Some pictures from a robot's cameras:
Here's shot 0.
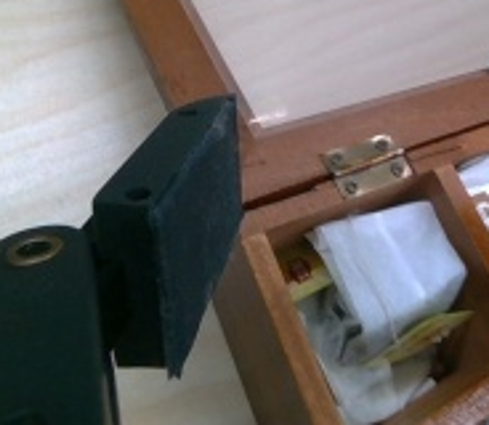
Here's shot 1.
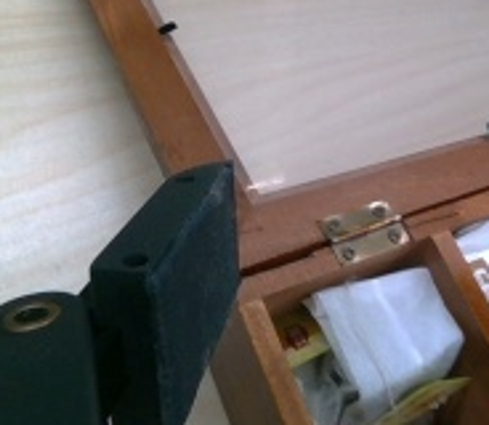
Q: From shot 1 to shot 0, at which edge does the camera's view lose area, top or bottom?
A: Top.
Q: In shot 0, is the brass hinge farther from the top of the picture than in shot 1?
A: No.
